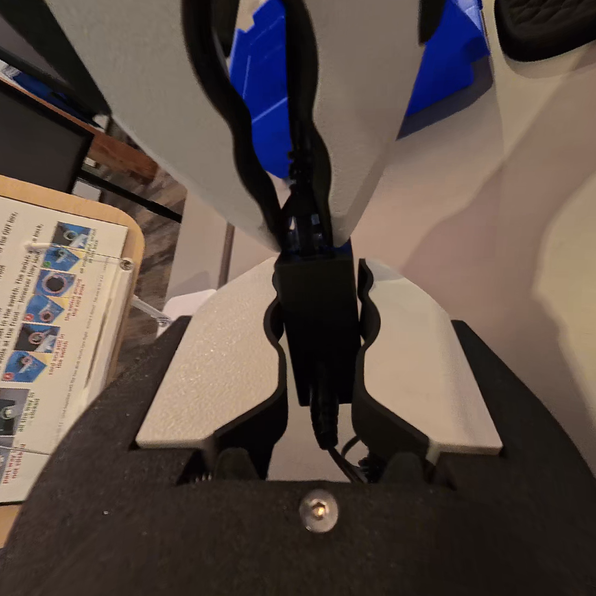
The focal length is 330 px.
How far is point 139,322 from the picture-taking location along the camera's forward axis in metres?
2.42

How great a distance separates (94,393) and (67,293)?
11.1 cm

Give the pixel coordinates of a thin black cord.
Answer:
(324,427)

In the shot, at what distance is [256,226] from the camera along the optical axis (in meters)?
0.09

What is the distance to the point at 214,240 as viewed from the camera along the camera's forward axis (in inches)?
21.86

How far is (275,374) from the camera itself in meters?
0.08

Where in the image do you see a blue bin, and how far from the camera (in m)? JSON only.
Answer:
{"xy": [267, 93], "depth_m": 0.477}

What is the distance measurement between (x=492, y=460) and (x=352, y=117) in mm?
74

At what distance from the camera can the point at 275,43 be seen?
458 mm

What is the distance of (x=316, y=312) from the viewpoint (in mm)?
100

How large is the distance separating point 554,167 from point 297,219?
0.26 metres

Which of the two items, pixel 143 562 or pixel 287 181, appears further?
pixel 287 181

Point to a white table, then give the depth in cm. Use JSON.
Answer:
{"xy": [566, 271], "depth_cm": 21.4}

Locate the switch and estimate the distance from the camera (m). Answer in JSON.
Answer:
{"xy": [317, 322], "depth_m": 0.101}

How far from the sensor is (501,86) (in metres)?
0.28

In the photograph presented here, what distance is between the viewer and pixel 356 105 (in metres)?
0.07

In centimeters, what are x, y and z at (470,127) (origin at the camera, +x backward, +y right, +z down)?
(-28.7, 16.4, -16.2)

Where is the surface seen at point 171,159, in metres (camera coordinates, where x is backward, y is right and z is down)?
(-0.077, -0.029, -0.033)

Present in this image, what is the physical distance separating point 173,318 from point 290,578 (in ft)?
1.83

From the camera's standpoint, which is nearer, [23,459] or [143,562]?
[143,562]

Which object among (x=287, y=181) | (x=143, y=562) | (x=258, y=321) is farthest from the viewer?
(x=287, y=181)
